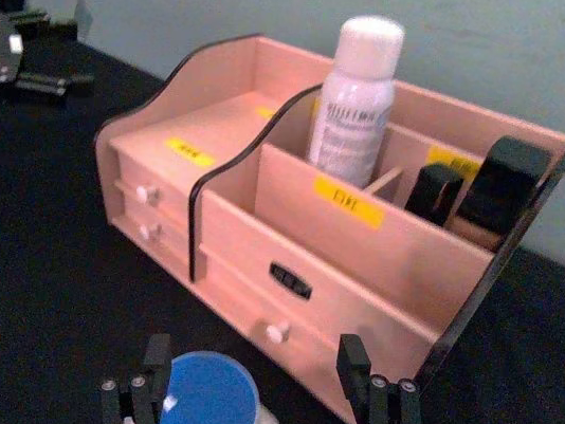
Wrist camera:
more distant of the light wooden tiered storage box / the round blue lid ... The light wooden tiered storage box
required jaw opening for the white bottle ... 4.1cm
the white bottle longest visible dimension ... 9.6cm
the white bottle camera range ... 23.9cm
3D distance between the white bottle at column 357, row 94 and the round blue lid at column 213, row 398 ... 18.1cm
